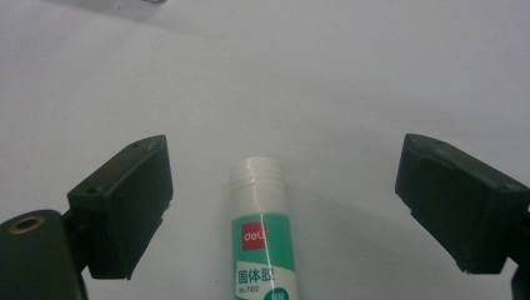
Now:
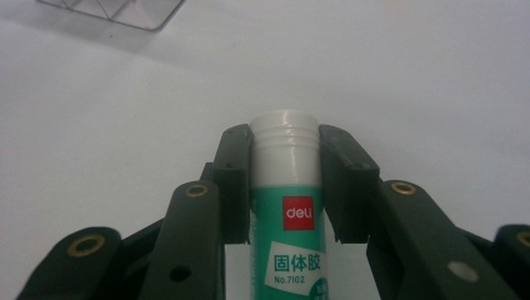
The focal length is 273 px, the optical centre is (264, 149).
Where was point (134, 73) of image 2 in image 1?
[139, 39]
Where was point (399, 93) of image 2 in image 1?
[384, 52]
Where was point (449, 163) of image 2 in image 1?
[428, 111]
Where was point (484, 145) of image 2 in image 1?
[463, 96]
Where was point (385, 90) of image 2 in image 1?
[371, 50]
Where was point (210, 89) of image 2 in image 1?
[208, 51]
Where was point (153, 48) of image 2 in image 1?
[156, 17]
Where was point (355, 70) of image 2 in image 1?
[344, 33]
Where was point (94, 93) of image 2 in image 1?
[102, 56]
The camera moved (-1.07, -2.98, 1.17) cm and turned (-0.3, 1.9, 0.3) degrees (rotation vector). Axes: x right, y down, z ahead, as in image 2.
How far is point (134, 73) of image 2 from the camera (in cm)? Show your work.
Match in image 1: (139, 39)
Lens distortion: small
Without the rotation = (139, 39) rotated by (0.3, -1.9, -0.3) degrees = (127, 36)
Disparity in y = 36 - 73 = -37 px
Pixels from centre = 36 - 149 = -113 px
Depth = (focal length * move down - pixels from centre * move ahead) / disparity = (273 * (-2.98) - (-113) * 1.17) / (-37) = (-813.54 - (-132.21)) / (-37) = -681.33 / (-37) = 18.4 cm
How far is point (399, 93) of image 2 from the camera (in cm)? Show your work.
Match in image 1: (384, 52)
Lens distortion: small
Without the rotation = (384, 52) rotated by (0.3, -1.9, -0.3) degrees = (373, 51)
Disparity in y = 51 - 93 = -42 px
Pixels from centre = 51 - 149 = -98 px
Depth = (focal length * move down - pixels from centre * move ahead) / disparity = (273 * (-2.98) - (-98) * 1.17) / (-42) = (-813.54 - (-114.66)) / (-42) = -698.88 / (-42) = 16.6 cm
